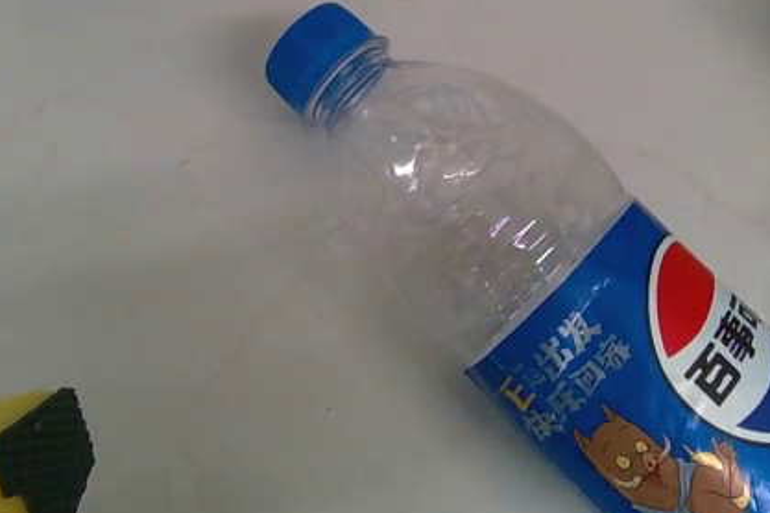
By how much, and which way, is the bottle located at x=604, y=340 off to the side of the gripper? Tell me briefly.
About 3.7 centimetres to the right, I think.
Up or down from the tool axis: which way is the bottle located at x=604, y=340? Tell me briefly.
Shift down.
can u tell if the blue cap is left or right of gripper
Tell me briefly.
Confirmed: left.
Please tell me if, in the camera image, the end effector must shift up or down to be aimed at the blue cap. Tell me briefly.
Nudge it up.
